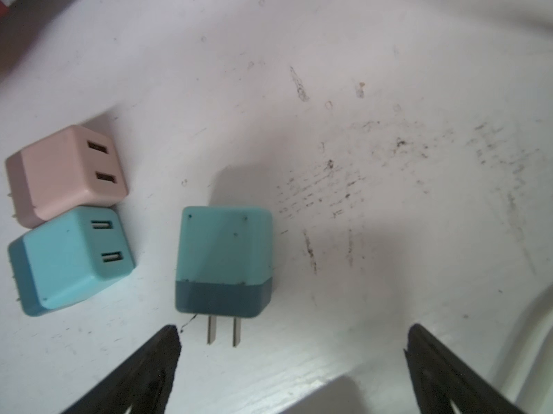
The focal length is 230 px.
Input: If the image is rotated 180 degrees, which side of the teal plug at (69, 257) does the teal adapter at (226, 240) end up on: left or right?
(a) right
(b) left
Output: (b)
Input: If this photo were mirrored left to right, would the teal plug at (69, 257) end up on the left half?
(a) no
(b) yes
Output: (a)
